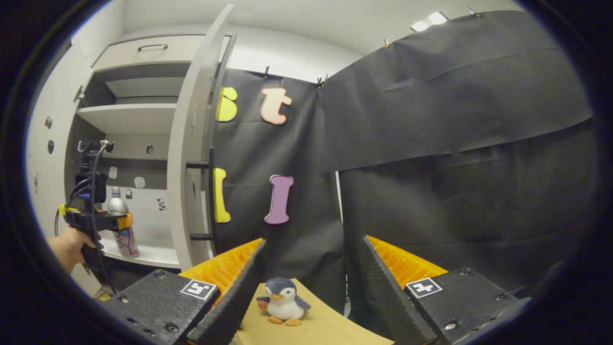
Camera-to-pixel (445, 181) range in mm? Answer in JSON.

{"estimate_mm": 554}

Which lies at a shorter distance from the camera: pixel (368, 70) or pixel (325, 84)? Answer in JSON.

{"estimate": "pixel (368, 70)"}

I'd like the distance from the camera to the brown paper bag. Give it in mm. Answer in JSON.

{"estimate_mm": null}

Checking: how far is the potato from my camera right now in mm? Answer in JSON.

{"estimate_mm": null}

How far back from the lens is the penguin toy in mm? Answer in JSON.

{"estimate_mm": 470}

